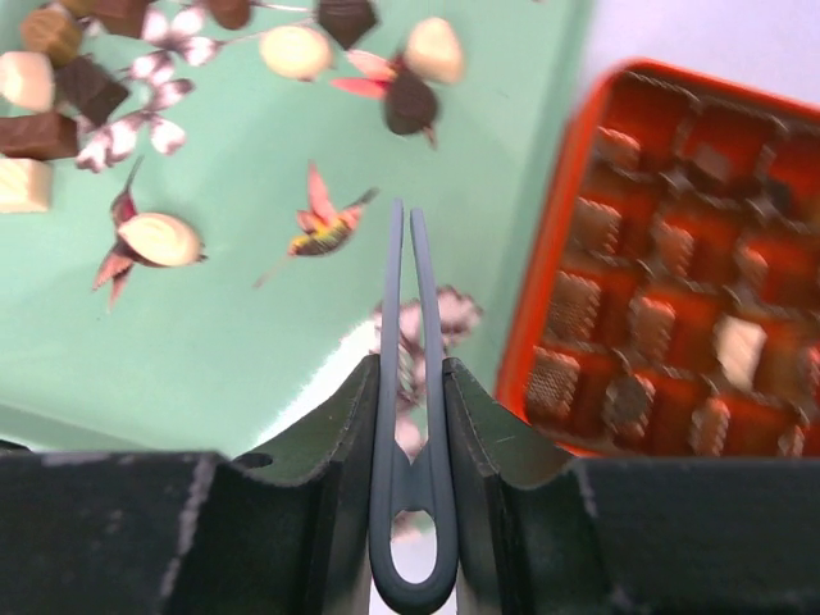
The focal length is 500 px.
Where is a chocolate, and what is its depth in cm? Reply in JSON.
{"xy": [86, 83], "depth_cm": 26.0}
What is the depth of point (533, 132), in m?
0.278
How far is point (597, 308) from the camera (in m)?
0.270
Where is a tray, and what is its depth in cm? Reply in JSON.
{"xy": [200, 359], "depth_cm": 26.6}
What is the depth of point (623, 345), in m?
0.262
